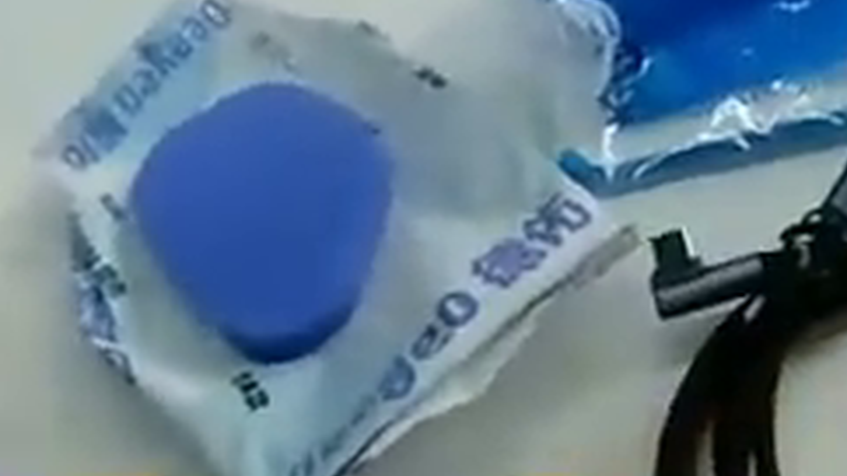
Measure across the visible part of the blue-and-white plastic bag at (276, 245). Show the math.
Actual size ≈ 12.2 cm
Opposite edges: (134, 382), (445, 84)
Size in pixels = √((445 - 134)² + (382 - 84)²) = 431 px
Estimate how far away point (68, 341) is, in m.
0.24
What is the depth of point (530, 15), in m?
0.23
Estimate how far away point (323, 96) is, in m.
0.23
